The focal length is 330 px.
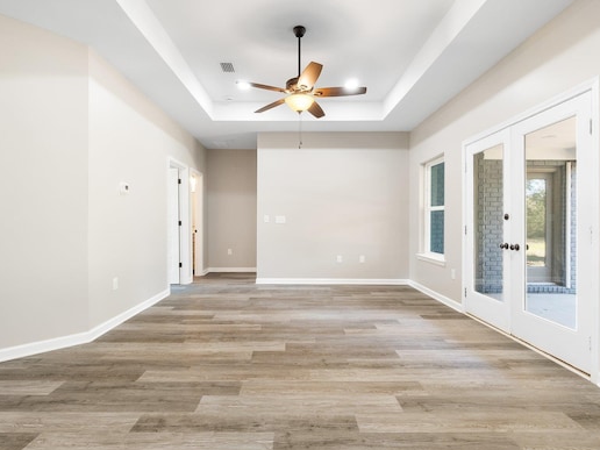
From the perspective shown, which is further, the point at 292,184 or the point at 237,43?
the point at 292,184

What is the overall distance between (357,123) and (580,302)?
3929 mm

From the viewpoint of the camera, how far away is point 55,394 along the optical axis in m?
2.06

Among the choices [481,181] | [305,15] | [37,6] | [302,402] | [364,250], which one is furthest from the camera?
[364,250]

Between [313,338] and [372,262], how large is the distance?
3.10 meters

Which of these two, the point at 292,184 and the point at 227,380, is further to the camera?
the point at 292,184

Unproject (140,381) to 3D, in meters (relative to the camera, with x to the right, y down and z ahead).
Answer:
(-1.09, 1.07, 2.24)

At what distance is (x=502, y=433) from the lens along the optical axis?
1.72 metres

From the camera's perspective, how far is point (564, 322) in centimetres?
261

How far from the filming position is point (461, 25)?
2.87 meters

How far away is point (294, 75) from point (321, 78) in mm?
368

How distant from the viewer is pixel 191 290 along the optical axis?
5401 mm

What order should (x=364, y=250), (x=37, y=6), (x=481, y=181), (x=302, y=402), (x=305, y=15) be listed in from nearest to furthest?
1. (x=302, y=402)
2. (x=37, y=6)
3. (x=305, y=15)
4. (x=481, y=181)
5. (x=364, y=250)

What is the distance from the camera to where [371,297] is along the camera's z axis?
4899mm

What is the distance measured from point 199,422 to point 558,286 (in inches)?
112

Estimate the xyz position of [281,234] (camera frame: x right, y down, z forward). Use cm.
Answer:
(-33, 17, 600)

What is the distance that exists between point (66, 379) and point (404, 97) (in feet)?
15.0

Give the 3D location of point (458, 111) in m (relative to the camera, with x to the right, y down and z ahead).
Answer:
(1.99, -1.43, 4.27)

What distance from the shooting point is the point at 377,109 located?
5343 millimetres

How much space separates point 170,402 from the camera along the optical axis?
1.97 metres

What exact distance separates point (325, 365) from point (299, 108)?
2.44 metres

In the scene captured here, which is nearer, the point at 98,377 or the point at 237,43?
the point at 98,377

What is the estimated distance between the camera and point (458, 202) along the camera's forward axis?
4271 millimetres
